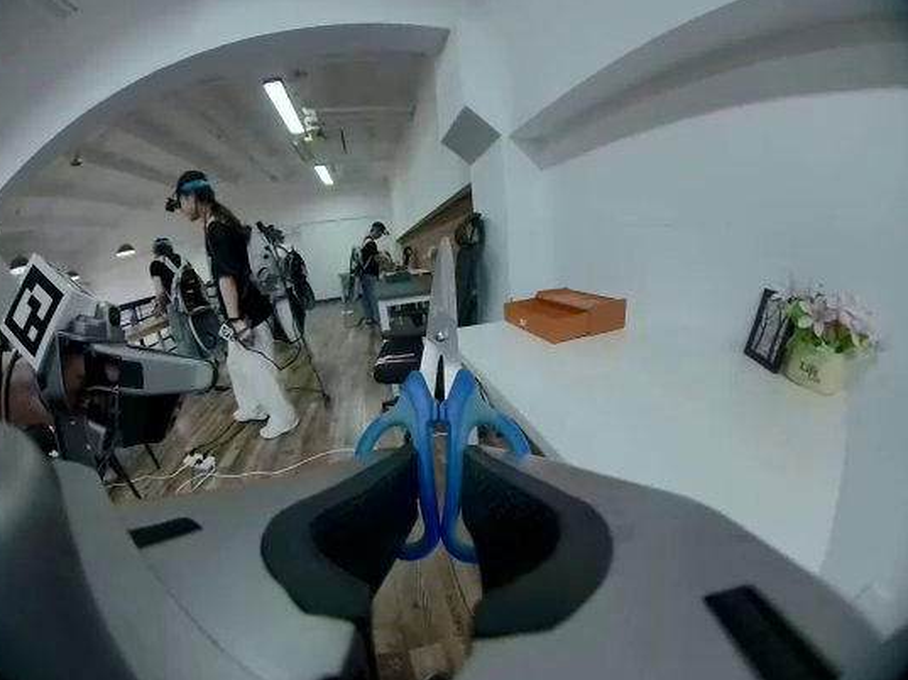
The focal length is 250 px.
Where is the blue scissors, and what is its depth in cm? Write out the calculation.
Position in the image: (425, 405)
Opposite edges: (400, 389), (526, 440)
Apparent size = √((526 − 400)² + (440 − 389)²) = 136 px
Real size ≈ 6.1 cm
Distance from the camera = focal length × real size / apparent size = 250 × 6.1 / 136 = 11.2 cm
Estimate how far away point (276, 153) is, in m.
4.216
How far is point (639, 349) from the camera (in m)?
0.503
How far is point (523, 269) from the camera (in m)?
1.148
